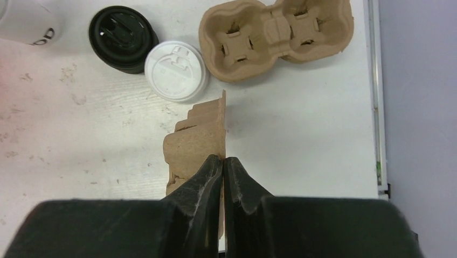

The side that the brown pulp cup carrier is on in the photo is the right.
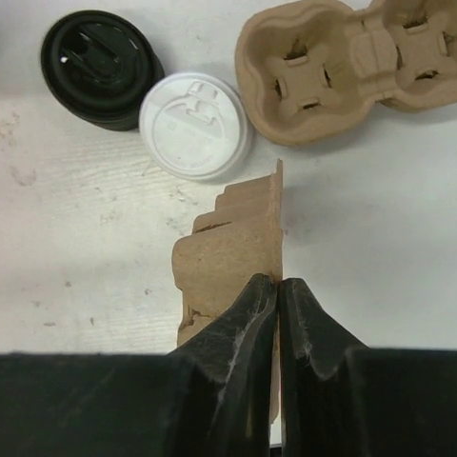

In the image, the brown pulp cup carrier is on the right.
